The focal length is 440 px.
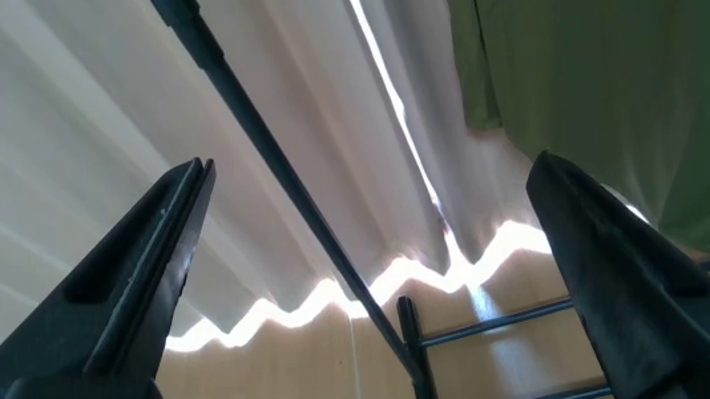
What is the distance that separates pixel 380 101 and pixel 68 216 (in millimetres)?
646

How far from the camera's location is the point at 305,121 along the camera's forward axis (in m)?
0.751

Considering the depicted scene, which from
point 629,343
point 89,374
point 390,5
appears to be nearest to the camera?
point 89,374

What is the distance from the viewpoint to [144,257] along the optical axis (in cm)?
10.9

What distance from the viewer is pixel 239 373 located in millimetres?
1056

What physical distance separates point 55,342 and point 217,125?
0.669 meters

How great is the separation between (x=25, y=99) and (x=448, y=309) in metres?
0.873

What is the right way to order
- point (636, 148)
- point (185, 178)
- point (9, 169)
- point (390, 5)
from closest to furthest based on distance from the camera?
1. point (185, 178)
2. point (636, 148)
3. point (390, 5)
4. point (9, 169)

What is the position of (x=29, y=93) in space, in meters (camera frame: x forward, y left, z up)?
(0.649, 0.507, 0.165)

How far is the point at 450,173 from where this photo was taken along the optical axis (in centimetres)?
80.6

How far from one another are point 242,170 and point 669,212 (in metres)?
0.635

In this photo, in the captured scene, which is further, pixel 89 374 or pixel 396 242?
pixel 396 242

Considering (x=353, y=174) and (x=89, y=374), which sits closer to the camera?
(x=89, y=374)

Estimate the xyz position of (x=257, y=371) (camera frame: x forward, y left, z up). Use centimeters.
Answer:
(104.1, 23.6, -41.1)

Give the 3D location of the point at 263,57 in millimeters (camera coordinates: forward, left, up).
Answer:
(658, 141, 218)

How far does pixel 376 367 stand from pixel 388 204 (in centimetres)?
35.2

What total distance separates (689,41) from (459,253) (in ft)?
2.231

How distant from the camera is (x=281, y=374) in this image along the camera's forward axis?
1011mm

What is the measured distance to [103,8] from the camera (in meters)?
0.569

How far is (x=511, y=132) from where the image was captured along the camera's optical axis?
638mm

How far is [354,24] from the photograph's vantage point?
594 mm

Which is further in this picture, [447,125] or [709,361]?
[447,125]

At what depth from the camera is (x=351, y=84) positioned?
674 millimetres
